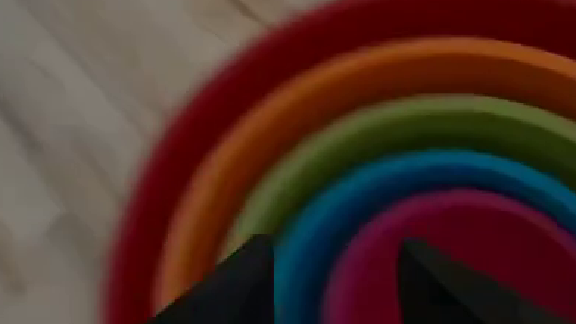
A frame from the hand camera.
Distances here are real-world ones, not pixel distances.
- Measure the straight-line distance from the spot at pixel (486, 208) to the spot at pixel (243, 100).
- 11.6 cm
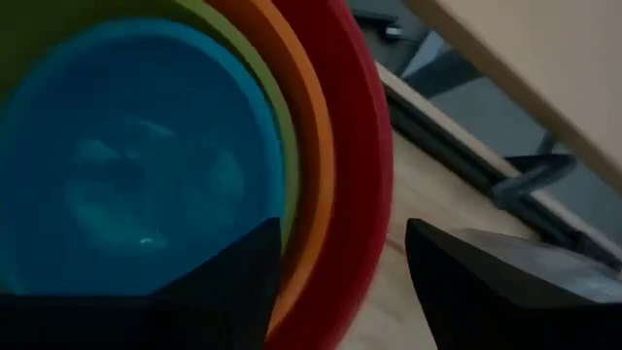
- Measure the straight-line distance from the spot at pixel (111, 184) to the spot at pixel (328, 305).
- 13.5 cm
